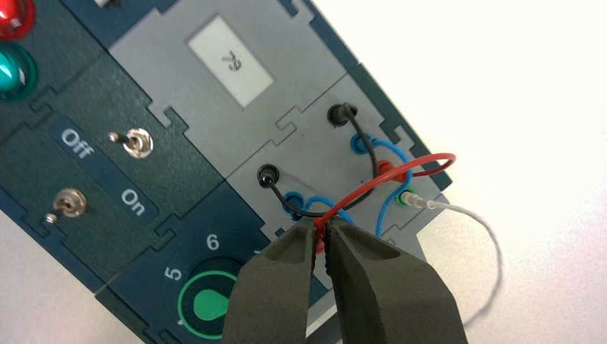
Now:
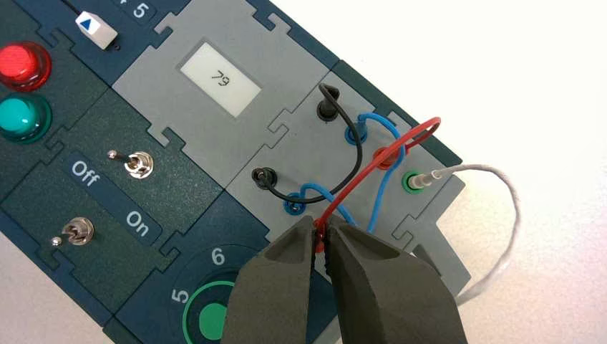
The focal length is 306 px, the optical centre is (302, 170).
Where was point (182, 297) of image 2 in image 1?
[175, 274]
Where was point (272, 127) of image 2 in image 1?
[280, 123]
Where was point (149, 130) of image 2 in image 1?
[149, 107]
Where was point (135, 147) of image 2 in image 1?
[133, 124]
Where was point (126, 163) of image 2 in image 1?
[124, 142]
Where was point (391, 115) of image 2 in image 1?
[398, 128]
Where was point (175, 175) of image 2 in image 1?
[175, 158]
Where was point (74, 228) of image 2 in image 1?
[66, 201]
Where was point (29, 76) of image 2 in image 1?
[10, 23]
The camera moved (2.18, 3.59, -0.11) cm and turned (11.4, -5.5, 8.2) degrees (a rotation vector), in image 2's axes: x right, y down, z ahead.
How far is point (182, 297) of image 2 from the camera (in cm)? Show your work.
Match in image 1: (175, 274)
Lens distortion: small
Without the rotation = (175, 274) rotated by (-11.4, 5.5, -8.2) degrees = (219, 360)
Disparity in y = 360 − 297 = 63 px
Pixels from centre = 360 − 170 = 190 px
Depth = (focal length × move down − pixels from centre × move ahead) ÷ disparity = (306 × 3.59 − 190 × (-0.11)) ÷ 63 = (1098.54 − (-20.9)) ÷ 63 = 1119.44 ÷ 63 = 17.8 cm
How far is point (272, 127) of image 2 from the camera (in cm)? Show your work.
Match in image 1: (280, 123)
Lens distortion: small
Without the rotation = (280, 123) rotated by (-11.4, 5.5, -8.2) degrees = (307, 186)
Disparity in y = 186 − 127 = 59 px
Pixels from centre = 186 − 170 = 16 px
Depth = (focal length × move down − pixels from centre × move ahead) ÷ disparity = (306 × 3.59 − 16 × (-0.11)) ÷ 59 = (1098.54 − (-1.76)) ÷ 59 = 1100.3 ÷ 59 = 18.6 cm
